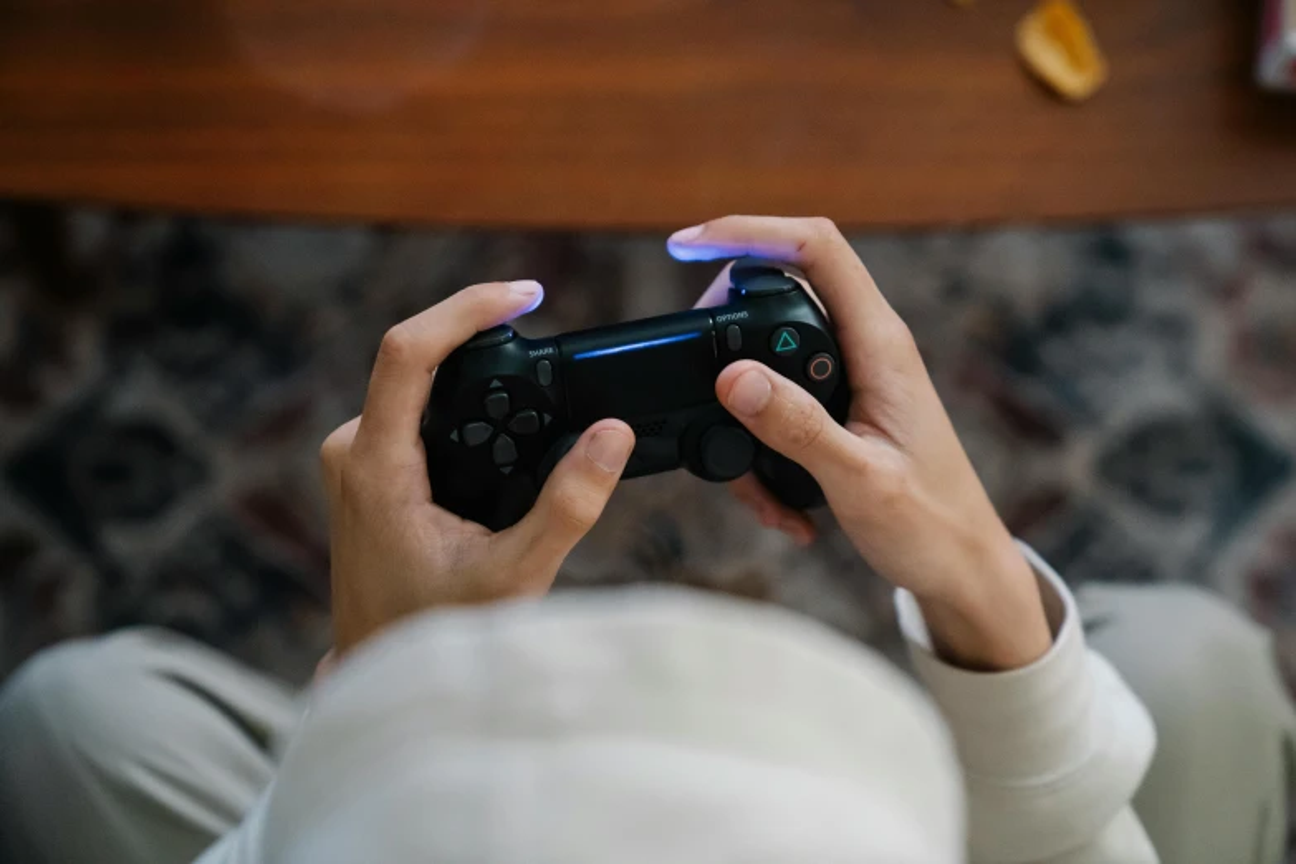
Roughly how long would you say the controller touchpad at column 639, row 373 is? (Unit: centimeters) 5.6 centimeters.
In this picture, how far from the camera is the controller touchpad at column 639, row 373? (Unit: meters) 0.653 meters.
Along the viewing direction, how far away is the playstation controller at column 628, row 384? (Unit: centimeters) 65.3 centimeters.
